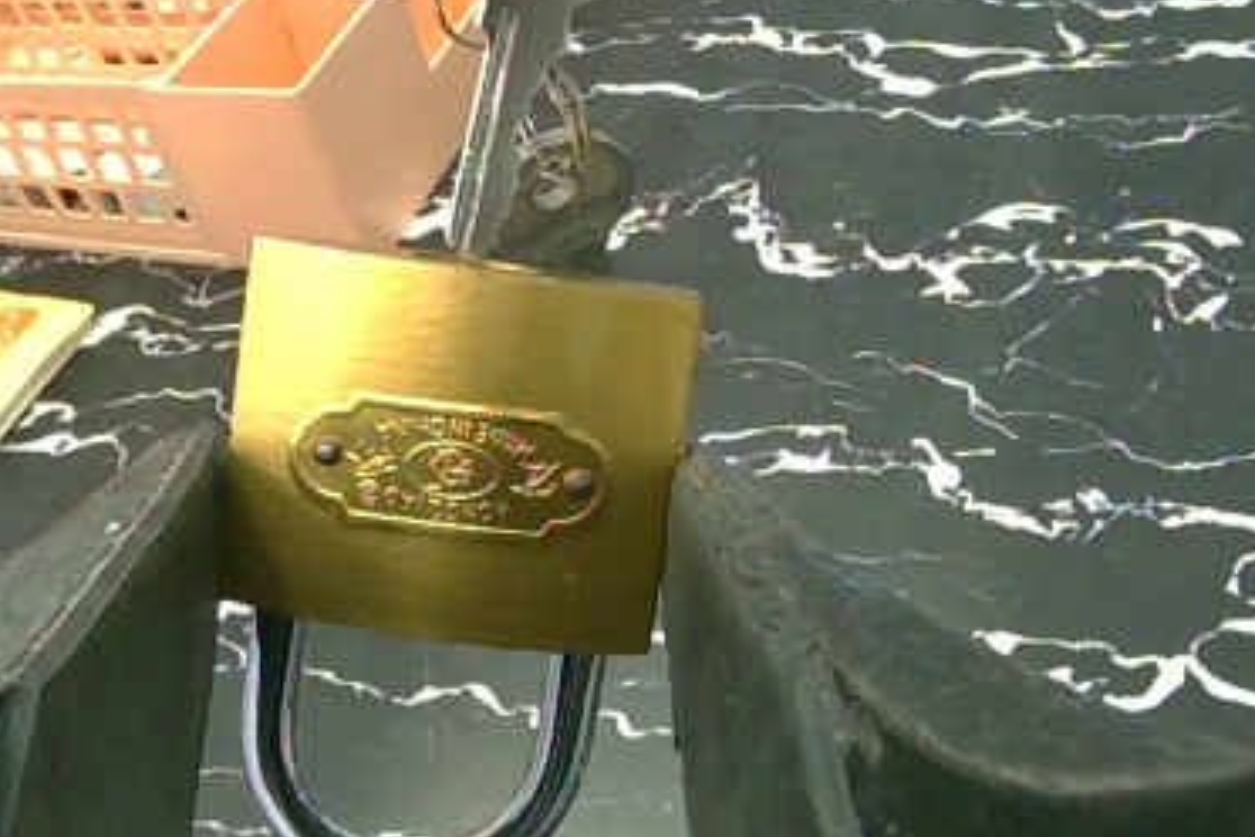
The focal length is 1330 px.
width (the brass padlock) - 45 millimetres
